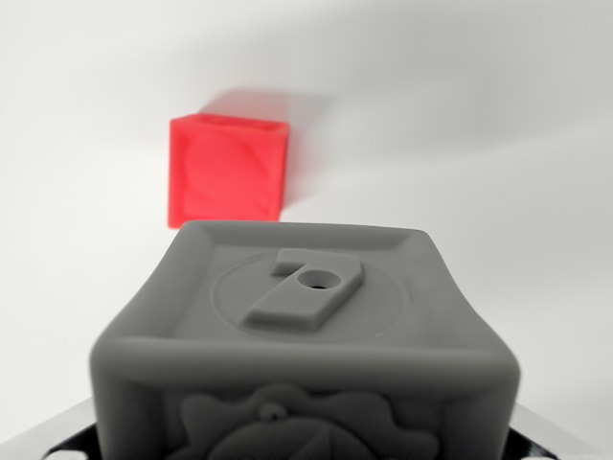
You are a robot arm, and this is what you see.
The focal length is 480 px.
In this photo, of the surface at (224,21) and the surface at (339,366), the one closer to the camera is the surface at (339,366).
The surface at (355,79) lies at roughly 27.3 cm from the camera.
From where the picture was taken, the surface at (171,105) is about 27.8 cm away.
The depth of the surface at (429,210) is 29.4 cm.
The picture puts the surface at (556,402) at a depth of 33.2 cm.
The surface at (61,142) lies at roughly 28.5 cm from the camera.
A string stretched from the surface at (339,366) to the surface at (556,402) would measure 32.3 cm.
